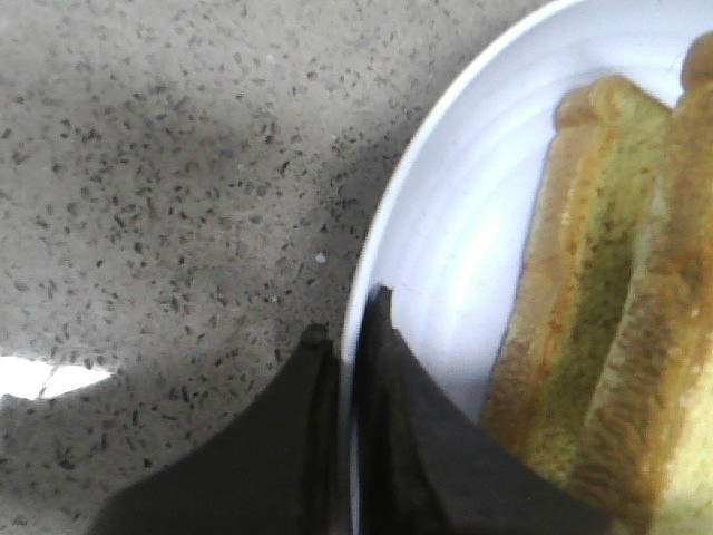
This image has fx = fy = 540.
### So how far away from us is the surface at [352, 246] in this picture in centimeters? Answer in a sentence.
The surface at [352, 246] sits about 15.0 cm away.

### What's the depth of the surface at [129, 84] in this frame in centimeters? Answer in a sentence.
I'd estimate 13.9 cm.

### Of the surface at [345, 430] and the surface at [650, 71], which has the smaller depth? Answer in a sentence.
That would be the surface at [345, 430].

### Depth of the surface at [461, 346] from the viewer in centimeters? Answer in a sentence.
It's 15.6 cm away.

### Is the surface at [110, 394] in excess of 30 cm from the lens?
no

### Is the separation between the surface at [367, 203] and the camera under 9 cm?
no

